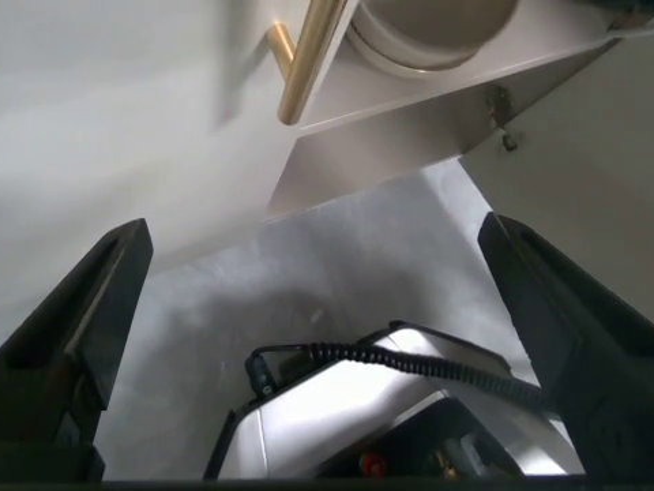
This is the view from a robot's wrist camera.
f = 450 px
closer to viewer pixel (226, 343) vs pixel (345, 86): Pixel (345, 86)
camera range to pixel (647, 145): 50.2 cm
pixel (367, 172) camera distance: 69.0 cm
measured distance pixel (454, 37) to pixel (647, 145): 25.6 cm
pixel (454, 37) z distance from camera: 40.9 cm
